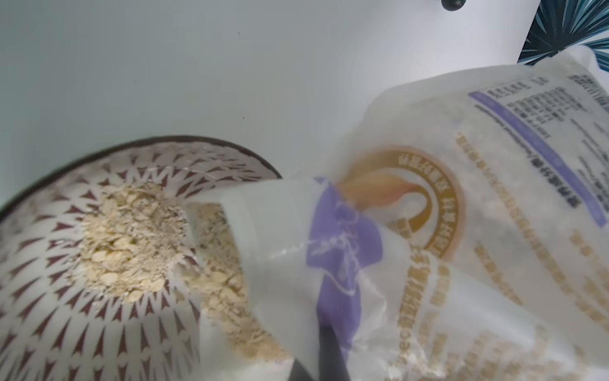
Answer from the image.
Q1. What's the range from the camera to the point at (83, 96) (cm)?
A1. About 11.1 centimeters.

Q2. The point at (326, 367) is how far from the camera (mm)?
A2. About 74 millimeters.

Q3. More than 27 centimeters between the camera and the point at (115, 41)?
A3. No.

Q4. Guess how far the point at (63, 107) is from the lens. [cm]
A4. About 10.9 centimeters.

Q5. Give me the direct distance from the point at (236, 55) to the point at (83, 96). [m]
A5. About 0.068 meters.

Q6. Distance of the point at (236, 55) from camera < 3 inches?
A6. No.

